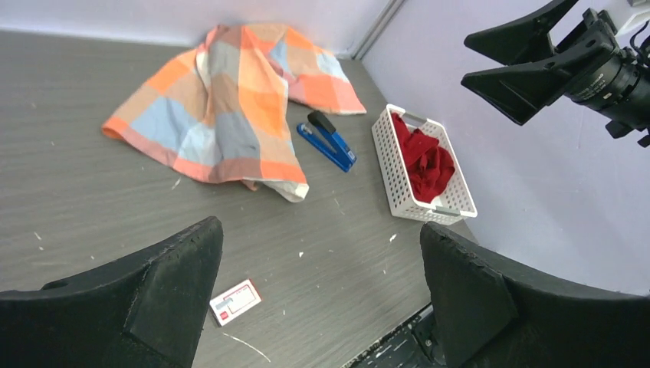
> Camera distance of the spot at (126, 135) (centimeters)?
~52.2 cm
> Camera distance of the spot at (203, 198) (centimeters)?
~55.1 cm
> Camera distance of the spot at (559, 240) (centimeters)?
~76.3 cm
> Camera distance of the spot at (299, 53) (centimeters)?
~86.8 cm
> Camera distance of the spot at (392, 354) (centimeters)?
~57.5 cm
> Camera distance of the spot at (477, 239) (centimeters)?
~90.3 cm
